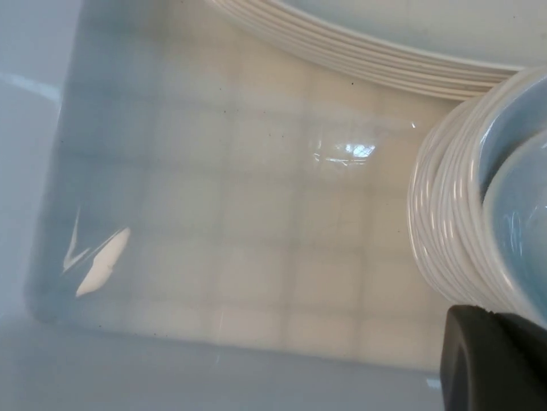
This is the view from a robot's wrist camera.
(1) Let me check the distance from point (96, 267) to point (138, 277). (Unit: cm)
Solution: ~2.5 centimeters.
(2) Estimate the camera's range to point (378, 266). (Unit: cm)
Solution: ~33.2 centimeters.
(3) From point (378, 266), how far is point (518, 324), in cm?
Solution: ~22.9 centimeters.
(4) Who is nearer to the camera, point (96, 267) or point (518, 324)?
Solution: Point (518, 324).
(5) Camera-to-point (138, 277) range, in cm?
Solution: ~31.5 centimeters.
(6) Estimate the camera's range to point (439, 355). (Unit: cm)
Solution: ~33.4 centimeters.
